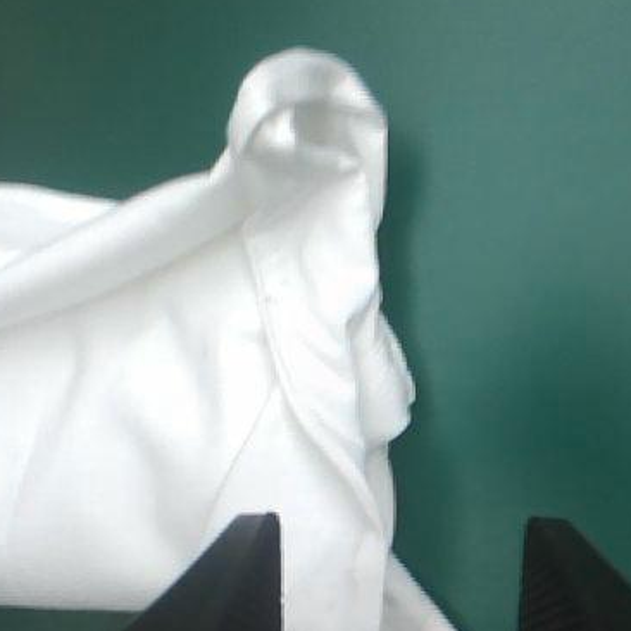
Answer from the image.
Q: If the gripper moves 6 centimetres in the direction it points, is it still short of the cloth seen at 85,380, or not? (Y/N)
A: Y
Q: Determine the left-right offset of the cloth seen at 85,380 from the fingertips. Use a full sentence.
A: The left/right gap between the gripper fingers and the cloth seen at 85,380 measures 9.7 centimetres left.
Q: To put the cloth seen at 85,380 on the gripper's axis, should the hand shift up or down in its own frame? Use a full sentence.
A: For pointing at the cloth seen at 85,380, the required vertical shift in the end effector's frame is down.
